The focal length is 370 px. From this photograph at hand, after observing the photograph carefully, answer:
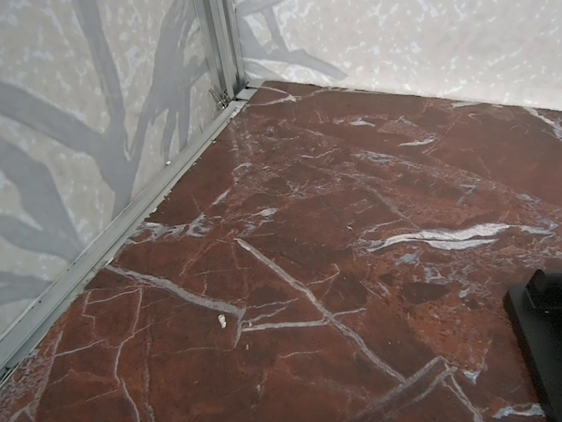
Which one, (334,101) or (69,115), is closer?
(69,115)

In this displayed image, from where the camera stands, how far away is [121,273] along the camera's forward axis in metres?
0.257

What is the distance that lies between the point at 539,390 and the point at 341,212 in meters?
0.156

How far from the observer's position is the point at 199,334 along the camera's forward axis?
0.713ft

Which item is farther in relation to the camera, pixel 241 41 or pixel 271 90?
pixel 241 41

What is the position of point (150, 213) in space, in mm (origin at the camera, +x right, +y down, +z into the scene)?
(-99, 3, 297)

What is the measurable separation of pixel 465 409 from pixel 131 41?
38.1 centimetres

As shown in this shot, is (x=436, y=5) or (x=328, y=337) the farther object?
(x=436, y=5)

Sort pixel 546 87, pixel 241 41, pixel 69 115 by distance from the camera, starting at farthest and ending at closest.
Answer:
pixel 241 41
pixel 546 87
pixel 69 115

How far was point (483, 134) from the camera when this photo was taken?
1.072 feet

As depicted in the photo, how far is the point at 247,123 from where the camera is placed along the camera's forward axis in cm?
38.2

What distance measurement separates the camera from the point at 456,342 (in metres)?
0.194

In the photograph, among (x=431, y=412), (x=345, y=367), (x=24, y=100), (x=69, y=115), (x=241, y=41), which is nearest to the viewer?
(x=431, y=412)

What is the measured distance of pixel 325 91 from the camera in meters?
0.413

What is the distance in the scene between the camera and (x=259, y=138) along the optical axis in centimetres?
36.0

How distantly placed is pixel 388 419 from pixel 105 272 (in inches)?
7.79

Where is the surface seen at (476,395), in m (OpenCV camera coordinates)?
(0.096, 0.085, 0.174)

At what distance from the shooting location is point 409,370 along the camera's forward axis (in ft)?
0.613

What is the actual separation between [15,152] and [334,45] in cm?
32.3

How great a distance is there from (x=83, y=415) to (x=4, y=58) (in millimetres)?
225

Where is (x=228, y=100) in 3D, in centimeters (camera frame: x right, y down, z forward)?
(-6.4, -13.0, 49.0)

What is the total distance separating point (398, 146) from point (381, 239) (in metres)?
0.109

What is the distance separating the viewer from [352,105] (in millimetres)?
389
